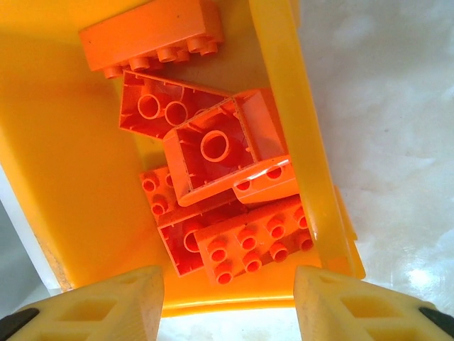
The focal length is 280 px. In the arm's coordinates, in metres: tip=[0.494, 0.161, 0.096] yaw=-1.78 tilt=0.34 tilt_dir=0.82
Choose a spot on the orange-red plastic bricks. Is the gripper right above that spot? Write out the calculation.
Orange-red plastic bricks: at (213, 149)
Going straight down, the gripper lands at: (258, 216)
Gap right in the picture ≈ -0.018 m
Gap up in the picture ≈ 0.036 m
Picture right, in the arm's axes = (cos(yaw), sin(yaw)) = (cos(-1.78), sin(-1.78)) = (-0.208, -0.978)
Picture up, in the arm's axes = (-sin(yaw), cos(yaw)) = (0.978, -0.208)
Move = gap right × picture right + gap up × picture up = -0.018 × (-0.208, -0.978) + 0.036 × (0.978, -0.208) = (0.039, 0.010) m
Goal = tip + move = (0.494, 0.161) + (0.039, 0.010) = (0.533, 0.171) m
Distance to move = √(0.039² + 0.010²) = 0.040 m
Lined up (within 0.02 m)? 0.040 ≥ 0.02, so no
